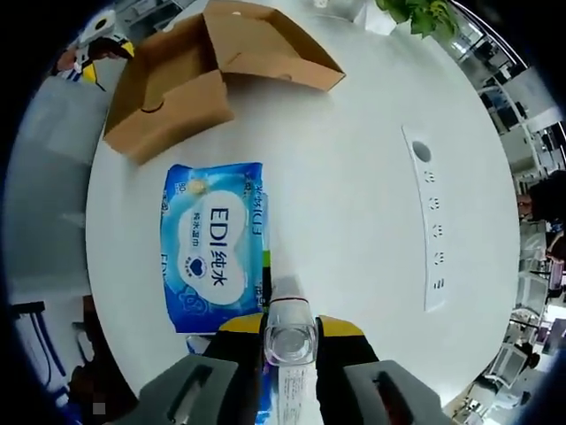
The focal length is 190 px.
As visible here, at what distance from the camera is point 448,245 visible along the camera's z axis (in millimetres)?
224

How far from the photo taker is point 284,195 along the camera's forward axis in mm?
209

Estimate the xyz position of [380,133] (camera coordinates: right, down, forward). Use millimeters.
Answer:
(132, -139, 225)

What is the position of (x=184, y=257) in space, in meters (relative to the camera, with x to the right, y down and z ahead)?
(-0.106, 0.029, 0.164)

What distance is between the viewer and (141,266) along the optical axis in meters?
0.189

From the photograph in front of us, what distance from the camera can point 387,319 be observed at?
209mm

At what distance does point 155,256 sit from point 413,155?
39.4 cm

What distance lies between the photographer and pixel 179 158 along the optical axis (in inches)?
7.96

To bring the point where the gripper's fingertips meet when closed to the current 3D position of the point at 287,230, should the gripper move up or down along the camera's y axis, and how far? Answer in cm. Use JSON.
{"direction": "up", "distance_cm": 5.3}

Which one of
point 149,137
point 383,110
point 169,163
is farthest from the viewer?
point 383,110

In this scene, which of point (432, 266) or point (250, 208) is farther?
point (432, 266)

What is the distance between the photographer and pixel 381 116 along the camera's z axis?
228mm

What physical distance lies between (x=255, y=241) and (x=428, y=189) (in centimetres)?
26.0

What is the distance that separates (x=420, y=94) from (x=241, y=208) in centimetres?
42.0

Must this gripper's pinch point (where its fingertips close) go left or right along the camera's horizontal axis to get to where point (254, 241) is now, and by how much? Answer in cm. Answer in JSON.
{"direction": "left", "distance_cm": 4.4}

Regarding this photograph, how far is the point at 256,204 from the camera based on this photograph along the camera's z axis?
0.170 meters

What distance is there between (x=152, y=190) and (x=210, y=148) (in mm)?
98

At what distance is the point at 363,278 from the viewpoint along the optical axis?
0.209 metres

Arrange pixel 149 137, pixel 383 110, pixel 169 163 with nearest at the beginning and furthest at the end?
1. pixel 149 137
2. pixel 169 163
3. pixel 383 110

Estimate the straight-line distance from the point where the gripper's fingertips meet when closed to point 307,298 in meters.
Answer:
0.080

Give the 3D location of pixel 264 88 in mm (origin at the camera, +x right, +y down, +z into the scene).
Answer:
(-38, -204, 217)

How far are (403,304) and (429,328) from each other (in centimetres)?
9.3

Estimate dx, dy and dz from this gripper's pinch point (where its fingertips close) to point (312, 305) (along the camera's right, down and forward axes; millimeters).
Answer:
(14, 35, 75)

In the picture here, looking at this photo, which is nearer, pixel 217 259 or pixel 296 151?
pixel 217 259

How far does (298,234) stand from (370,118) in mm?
205

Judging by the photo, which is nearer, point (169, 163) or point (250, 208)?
point (250, 208)

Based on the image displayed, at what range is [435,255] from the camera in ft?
0.722
